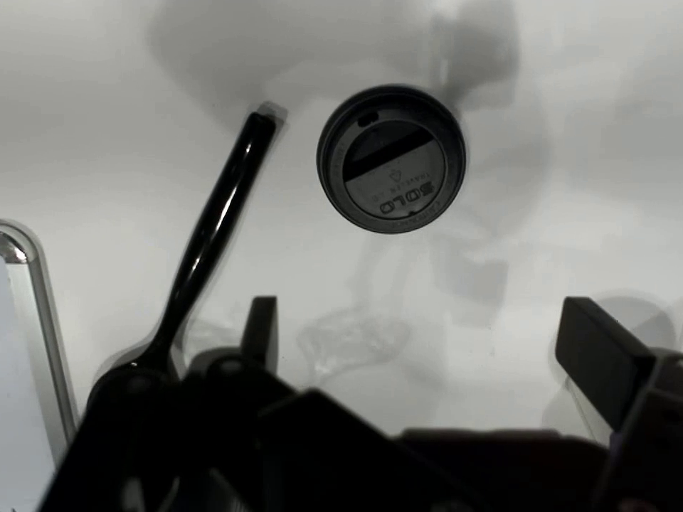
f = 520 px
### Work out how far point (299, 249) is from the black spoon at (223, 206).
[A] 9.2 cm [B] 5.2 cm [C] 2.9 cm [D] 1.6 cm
B

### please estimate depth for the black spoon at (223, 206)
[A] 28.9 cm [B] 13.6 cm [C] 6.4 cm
A

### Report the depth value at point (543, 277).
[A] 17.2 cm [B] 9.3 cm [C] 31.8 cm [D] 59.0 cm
C

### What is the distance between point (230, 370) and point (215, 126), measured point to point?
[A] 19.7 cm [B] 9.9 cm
A

